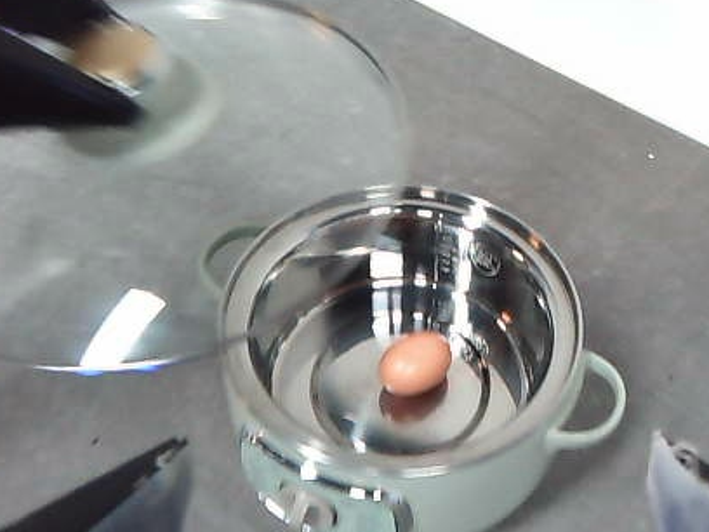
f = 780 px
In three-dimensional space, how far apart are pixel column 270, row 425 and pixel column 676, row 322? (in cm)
38.4 cm
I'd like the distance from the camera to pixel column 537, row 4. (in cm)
85.9 cm
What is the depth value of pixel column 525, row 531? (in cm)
54.6 cm
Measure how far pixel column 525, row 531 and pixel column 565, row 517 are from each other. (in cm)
3.2 cm
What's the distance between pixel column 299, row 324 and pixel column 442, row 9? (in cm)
53.7 cm
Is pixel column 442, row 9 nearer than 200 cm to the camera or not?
yes
